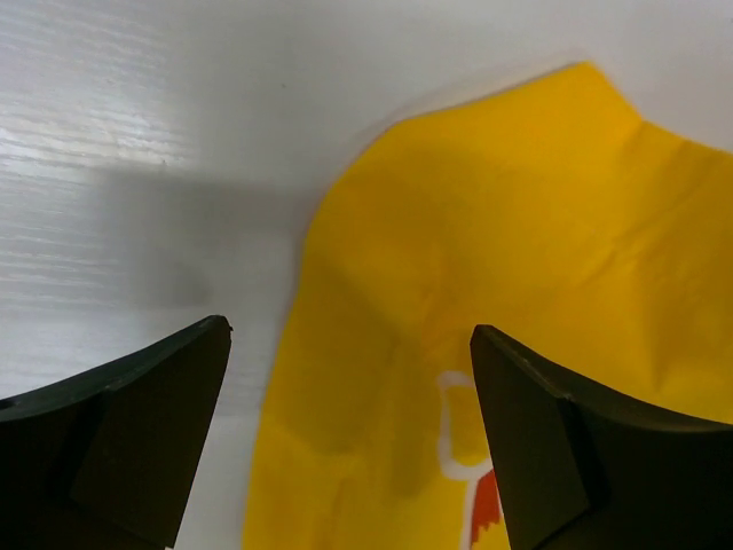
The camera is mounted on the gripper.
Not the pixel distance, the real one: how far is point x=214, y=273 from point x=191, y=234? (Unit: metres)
0.015 m
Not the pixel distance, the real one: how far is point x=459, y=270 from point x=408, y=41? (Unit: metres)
0.086 m
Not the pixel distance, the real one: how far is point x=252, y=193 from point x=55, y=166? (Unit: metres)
0.057 m
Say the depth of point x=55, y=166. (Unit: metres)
0.130 m
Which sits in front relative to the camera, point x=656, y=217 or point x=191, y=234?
Point x=191, y=234
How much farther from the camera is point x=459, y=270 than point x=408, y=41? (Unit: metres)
0.033 m
